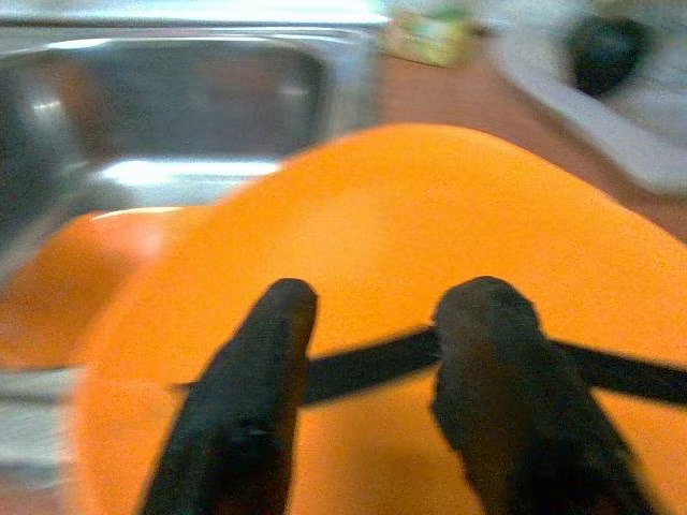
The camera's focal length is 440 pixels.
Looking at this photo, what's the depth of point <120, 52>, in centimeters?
Looks like 43.1 centimeters.
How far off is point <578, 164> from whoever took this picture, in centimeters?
Its depth is about 25.9 centimeters.
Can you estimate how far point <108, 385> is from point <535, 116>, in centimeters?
approx 30.5 centimeters
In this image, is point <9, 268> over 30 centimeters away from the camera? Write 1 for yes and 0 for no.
1
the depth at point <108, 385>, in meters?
Close to 0.127 meters.
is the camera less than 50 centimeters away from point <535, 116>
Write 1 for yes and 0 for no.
1
